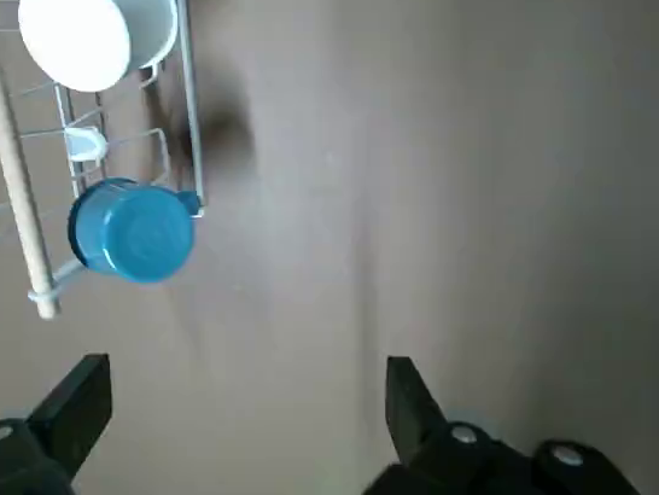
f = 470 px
If the image were displayed upside down on a monitor, which of the white cup at [95, 17] or the blue cup at [132, 232] would a viewer see further up the screen? -> the blue cup
Compared with the white cup at [95, 17], does the blue cup at [132, 232] have more room between it and the photo's bottom edge? -> no
